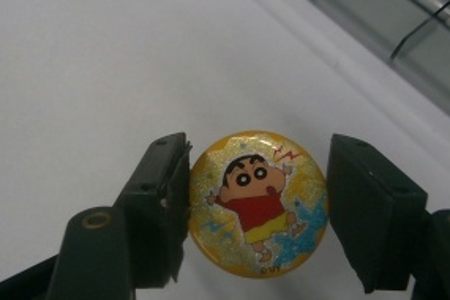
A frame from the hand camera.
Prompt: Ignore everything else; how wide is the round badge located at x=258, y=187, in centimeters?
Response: I'd put it at 3.5 cm.

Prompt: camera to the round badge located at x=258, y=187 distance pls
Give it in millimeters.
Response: It's about 87 mm away.

